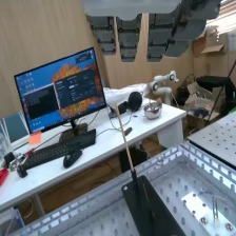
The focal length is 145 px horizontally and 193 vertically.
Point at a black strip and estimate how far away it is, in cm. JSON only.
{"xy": [153, 211], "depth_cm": 29.6}
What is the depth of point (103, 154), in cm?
71.0
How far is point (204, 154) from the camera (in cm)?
39.7
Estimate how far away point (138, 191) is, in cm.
34.9
